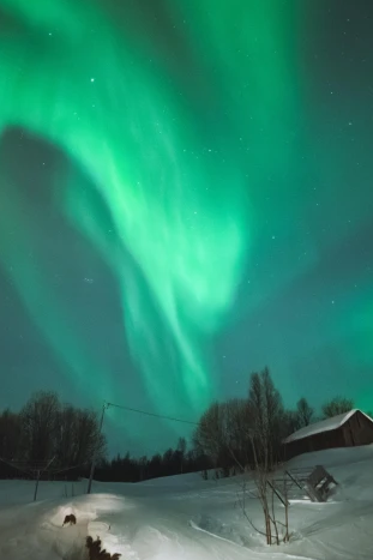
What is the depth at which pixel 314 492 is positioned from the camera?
16.6m

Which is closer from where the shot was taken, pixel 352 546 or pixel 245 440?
pixel 352 546

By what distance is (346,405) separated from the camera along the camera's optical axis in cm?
6781

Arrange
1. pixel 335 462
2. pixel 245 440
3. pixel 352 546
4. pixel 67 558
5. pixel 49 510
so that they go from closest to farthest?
pixel 352 546, pixel 67 558, pixel 49 510, pixel 335 462, pixel 245 440

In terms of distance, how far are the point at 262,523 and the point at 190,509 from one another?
15.2 ft

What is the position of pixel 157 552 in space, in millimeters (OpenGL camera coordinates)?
(-833, -7711, -11406)

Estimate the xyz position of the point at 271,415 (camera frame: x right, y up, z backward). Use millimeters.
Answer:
(10776, -17106, -49613)

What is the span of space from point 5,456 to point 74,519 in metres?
45.8

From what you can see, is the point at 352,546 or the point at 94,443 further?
the point at 94,443

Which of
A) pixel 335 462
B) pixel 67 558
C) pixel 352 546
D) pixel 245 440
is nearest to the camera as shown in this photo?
pixel 352 546

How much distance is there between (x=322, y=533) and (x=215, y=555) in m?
3.05

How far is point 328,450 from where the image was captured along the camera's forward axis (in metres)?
40.4

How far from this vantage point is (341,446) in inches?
1666

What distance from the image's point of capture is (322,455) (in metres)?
39.4

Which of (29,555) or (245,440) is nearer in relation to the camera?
(29,555)

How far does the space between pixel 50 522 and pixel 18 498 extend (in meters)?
22.1

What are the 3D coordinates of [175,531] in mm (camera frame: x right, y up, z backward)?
(-371, -8259, -13158)

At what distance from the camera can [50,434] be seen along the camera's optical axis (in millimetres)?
57748

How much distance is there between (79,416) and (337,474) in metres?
47.5

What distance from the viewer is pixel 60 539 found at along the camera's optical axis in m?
13.5

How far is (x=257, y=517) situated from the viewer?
50.4ft

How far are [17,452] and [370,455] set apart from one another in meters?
45.3

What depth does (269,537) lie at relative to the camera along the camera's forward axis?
11060 millimetres
